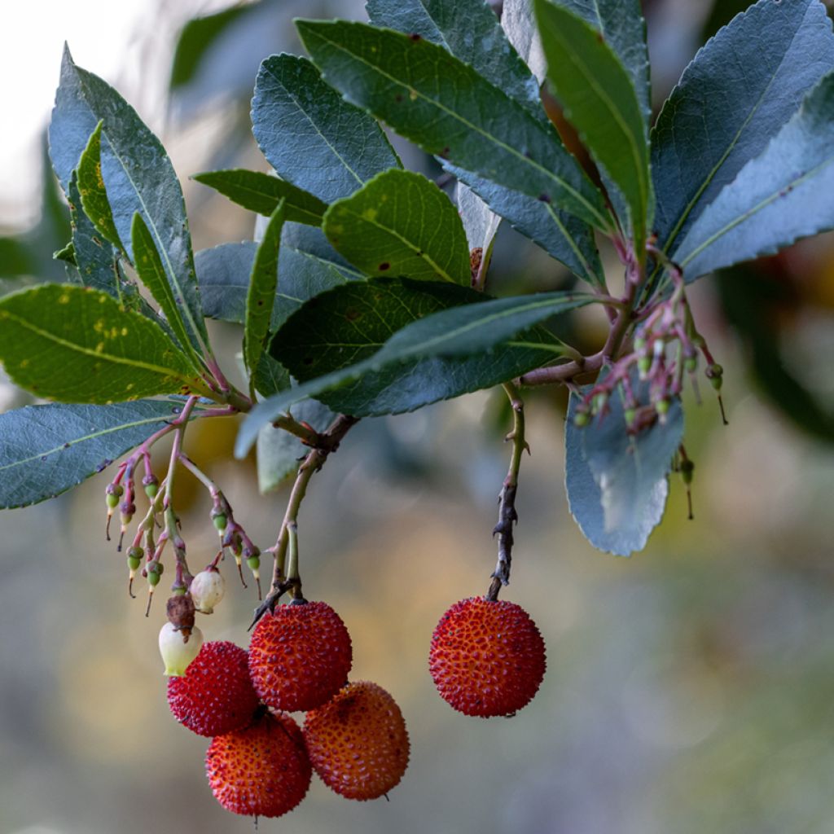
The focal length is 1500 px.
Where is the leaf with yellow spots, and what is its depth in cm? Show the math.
Location: (401, 230)
Endpoints: (331, 207), (467, 252)
Apparent size = sqrt((467 - 331)**2 + (252 - 207)**2) = 143 px
Real size ~ 2.3 cm
Depth = focal length * real size / apparent size = 1500 * 2.3 / 143 = 24.1 cm
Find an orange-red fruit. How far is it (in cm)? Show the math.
Location: (358, 741)
Endpoints: (352, 683), (365, 798)
Apparent size = sqrt((365 - 352)**2 + (798 - 683)**2) = 116 px
Real size ~ 2.3 cm
Depth = focal length * real size / apparent size = 1500 * 2.3 / 116 = 29.7 cm
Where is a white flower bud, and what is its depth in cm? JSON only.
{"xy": [178, 649], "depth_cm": 26.8}
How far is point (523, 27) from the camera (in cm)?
26.9
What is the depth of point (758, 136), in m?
0.255
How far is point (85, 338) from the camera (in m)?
0.229
